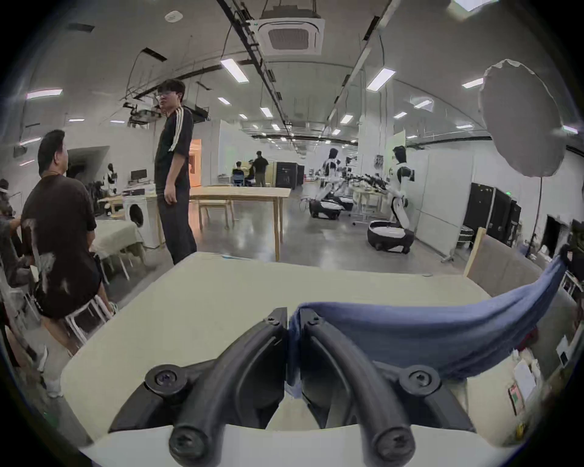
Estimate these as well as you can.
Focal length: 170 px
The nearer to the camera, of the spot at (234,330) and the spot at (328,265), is the spot at (234,330).
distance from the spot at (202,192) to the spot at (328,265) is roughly 1.65 metres
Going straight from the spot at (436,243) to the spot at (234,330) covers 3.17 metres.
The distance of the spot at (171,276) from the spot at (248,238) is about 1.77 metres.
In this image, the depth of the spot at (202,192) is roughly 1.75 metres.
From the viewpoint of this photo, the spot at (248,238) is 2.52 metres away.
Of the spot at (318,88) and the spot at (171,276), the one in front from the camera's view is the spot at (171,276).
